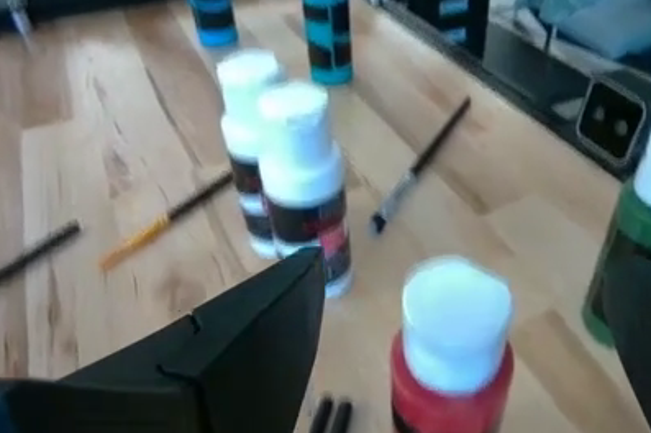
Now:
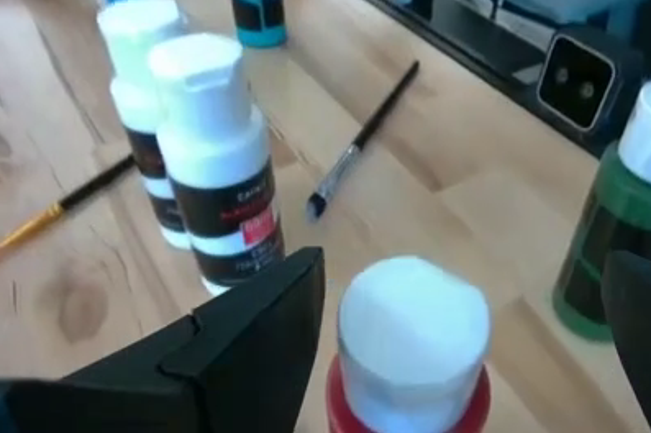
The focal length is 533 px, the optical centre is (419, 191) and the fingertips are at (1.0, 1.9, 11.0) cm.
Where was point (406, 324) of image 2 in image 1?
[451, 308]
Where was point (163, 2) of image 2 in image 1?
[265, 57]
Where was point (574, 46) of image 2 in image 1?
[609, 89]
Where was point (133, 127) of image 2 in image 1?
[238, 155]
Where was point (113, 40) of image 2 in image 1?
[228, 87]
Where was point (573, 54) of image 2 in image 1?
[608, 96]
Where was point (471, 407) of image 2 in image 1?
[500, 373]
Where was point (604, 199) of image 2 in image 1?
[621, 224]
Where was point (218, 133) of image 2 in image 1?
[308, 163]
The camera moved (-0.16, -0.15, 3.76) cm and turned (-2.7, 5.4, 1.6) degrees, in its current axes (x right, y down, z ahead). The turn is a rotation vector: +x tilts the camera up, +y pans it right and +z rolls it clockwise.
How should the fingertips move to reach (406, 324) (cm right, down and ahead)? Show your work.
Same point in image 1: (451, 308)
Lens distortion: small
Corrected for the turn = (451, 308) rotated by (2.7, -5.4, -1.6) degrees = (404, 282)
Disparity in y = 282 − 324 = -42 px
Pixels from centre = 282 − 191 = 91 px
Depth = (focal length × move down − pixels from centre × move ahead) ÷ disparity = (533 × (-0.15) − 91 × 3.76) ÷ (-42) = (-79.95 − 342.16) ÷ (-42) = -422.11 ÷ (-42) = 10.1 cm
Right of the camera = (x − centre x) × depth ÷ focal length = (406 − 419) × 10.1 ÷ 533 = -0.2 cm
Down from the camera = (y − centre y) × depth ÷ focal length = (324 − 191) × 10.1 ÷ 533 = 2.5 cm
From the fingertips = (right, down, depth) − fingertips = (-0.2, 2.5, 10.1) − (1.0, 1.9, 11.0) = (-1.2, 0.6, -0.9) cm
Is that point where the fingertips would close? yes
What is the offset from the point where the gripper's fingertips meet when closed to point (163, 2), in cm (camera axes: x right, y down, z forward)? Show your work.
Same point in image 1: (265, 57)
Lens distortion: small
Corrected for the turn = (265, 57) rotated by (2.7, -5.4, -1.6) degrees = (202, 30)
Disparity in x = 202 − 163 = 39 px
Pixels from centre = 202 − 419 = -217 px
Depth = (focal length × move right − pixels from centre × move ahead) ÷ disparity = (533 × (-0.16) − (-217) × 3.76) ÷ 39 = (-85.28 − (-815.92)) ÷ 39 = 730.64 ÷ 39 = 18.7 cm
Right of the camera = (x − centre x) × depth ÷ focal length = (163 − 419) × 18.7 ÷ 533 = -9.0 cm
Down from the camera = (y − centre y) × depth ÷ focal length = (2 − 191) × 18.7 ÷ 533 = -6.6 cm
From the fingertips = (right, down, depth) − fingertips = (-9.0, -6.6, 18.7) − (1.0, 1.9, 11.0) = (-10.0, -8.5, 7.7) cm
Is that point where the fingertips would close? no
